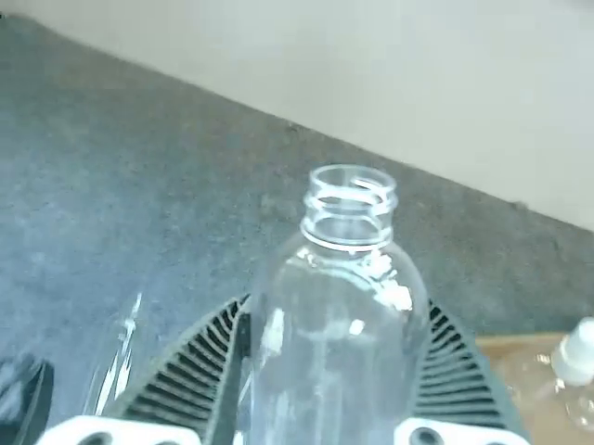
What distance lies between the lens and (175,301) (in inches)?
14.78

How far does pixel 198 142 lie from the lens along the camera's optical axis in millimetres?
474

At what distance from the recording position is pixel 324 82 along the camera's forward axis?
0.42 meters

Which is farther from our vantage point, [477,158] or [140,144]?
[140,144]

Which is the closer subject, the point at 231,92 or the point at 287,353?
the point at 287,353

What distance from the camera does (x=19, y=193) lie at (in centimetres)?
43.4

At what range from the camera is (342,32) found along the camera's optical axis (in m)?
0.37

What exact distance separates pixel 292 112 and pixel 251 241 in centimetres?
16.6

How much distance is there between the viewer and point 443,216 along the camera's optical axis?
0.43 m

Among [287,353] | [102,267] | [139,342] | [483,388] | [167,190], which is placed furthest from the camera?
[167,190]

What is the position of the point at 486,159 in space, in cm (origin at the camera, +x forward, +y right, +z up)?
(41.0, 17.5, 6.2)

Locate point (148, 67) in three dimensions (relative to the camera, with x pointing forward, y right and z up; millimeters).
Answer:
(532, -201, 198)

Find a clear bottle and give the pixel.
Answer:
(347, 306)

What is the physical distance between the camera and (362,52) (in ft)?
1.23

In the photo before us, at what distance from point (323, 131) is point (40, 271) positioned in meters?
0.32

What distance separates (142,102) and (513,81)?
40.2 centimetres

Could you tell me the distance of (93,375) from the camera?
0.34 m

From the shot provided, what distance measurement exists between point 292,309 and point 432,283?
308mm
